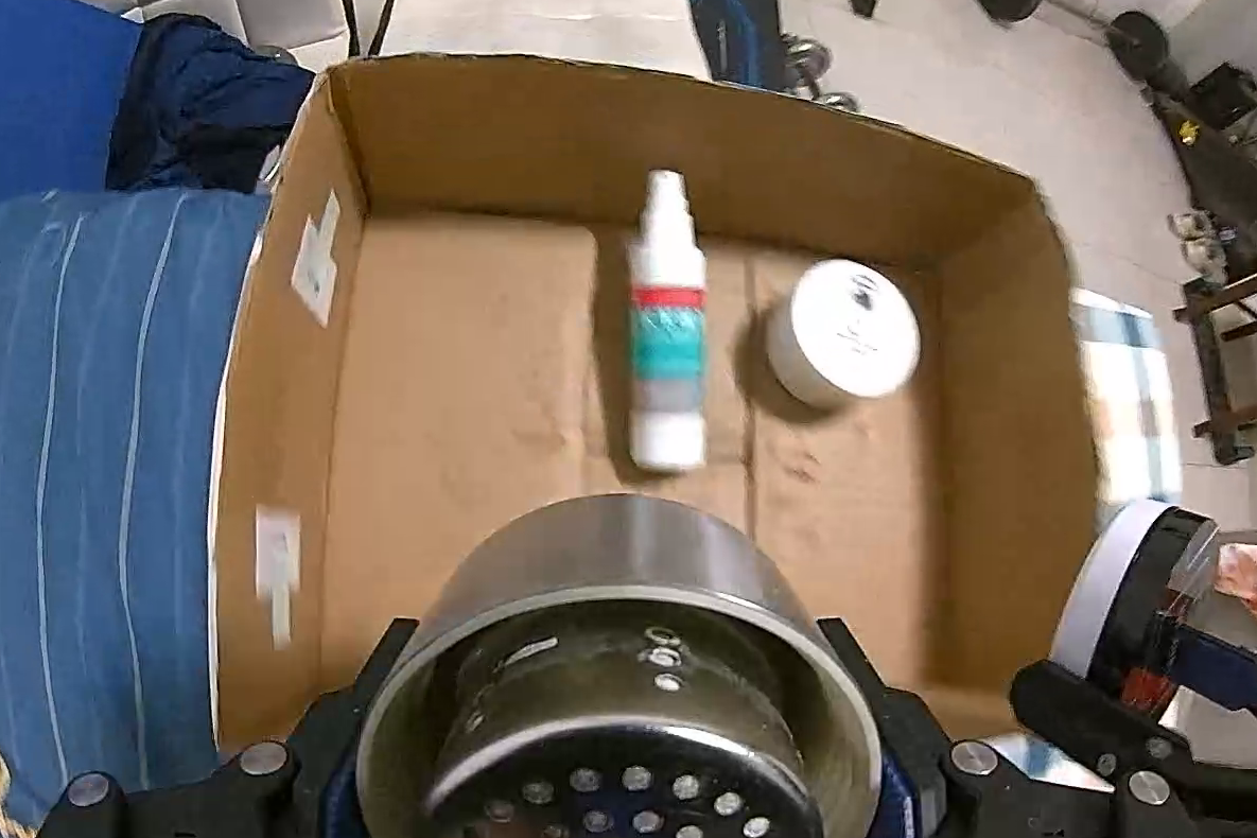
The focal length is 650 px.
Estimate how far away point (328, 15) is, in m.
0.60
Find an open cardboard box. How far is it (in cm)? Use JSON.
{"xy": [822, 137], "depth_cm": 24.7}
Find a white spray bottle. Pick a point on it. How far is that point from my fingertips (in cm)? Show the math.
Where the fingertips would meet: at (611, 618), depth ≈ 13.1 cm
White spray bottle: at (665, 338), depth ≈ 27.5 cm
Forward = object depth − fingertip depth = 27.5 − 13.1 = 14.4 cm
Right of the fingertips ≈ 2.3 cm
Down from the fingertips ≈ -8.1 cm
Total distance = √(forward² + right² + down²) = √(14.4² + 2.3² + (-8.1)²) = 16.7 cm
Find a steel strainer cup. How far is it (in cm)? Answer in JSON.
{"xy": [621, 752], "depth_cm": 6.3}
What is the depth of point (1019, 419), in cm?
27.1
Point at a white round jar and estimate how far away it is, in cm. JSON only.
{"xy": [854, 333], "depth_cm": 28.5}
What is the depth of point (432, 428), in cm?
28.7
